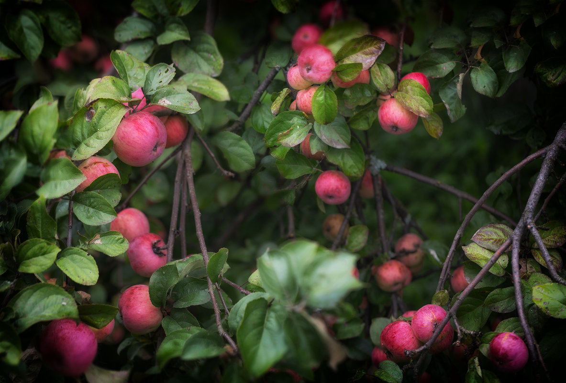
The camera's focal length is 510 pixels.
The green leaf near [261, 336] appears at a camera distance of 17in.
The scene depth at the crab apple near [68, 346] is 19in.
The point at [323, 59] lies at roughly 22in from the camera.
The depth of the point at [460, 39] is 25in.
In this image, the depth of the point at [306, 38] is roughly 26in.
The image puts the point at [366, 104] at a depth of 25in.
